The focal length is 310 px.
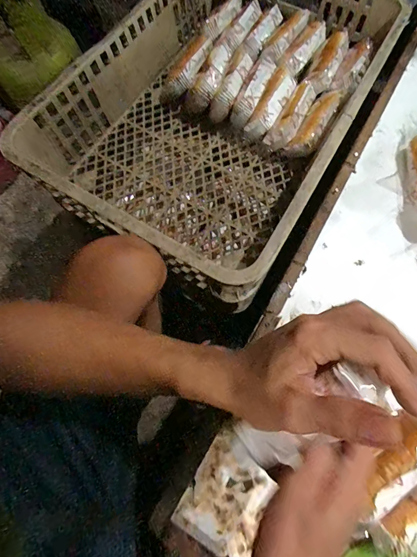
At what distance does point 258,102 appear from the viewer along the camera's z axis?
52.8 cm

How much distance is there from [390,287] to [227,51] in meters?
0.520

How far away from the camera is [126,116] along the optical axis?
1.961 feet

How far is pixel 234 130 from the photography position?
0.553 m

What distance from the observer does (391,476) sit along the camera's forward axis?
34.9 centimetres

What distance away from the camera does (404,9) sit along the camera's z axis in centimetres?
47.5

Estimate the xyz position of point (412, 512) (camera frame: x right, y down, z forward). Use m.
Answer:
(0.219, 0.246, 0.343)

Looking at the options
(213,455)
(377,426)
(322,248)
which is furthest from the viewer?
(322,248)

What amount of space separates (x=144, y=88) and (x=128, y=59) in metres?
0.088

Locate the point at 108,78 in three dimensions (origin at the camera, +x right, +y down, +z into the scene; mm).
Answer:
(-182, -367, 537)

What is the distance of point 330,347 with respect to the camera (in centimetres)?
19.2

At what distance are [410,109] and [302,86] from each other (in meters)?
0.230

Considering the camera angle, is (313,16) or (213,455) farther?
(313,16)

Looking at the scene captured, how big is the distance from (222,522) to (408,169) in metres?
0.595

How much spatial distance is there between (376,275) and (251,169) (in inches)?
11.14

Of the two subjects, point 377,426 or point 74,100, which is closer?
point 377,426

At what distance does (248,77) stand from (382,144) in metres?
0.277

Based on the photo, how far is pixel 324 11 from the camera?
22.42 inches

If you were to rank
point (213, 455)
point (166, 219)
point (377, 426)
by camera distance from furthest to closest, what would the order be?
point (166, 219) > point (213, 455) > point (377, 426)

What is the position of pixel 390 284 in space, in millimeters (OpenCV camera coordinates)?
(283, 6, 466)

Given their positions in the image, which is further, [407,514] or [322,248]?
[322,248]

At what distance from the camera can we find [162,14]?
0.538 metres

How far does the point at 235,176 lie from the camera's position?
0.549 metres
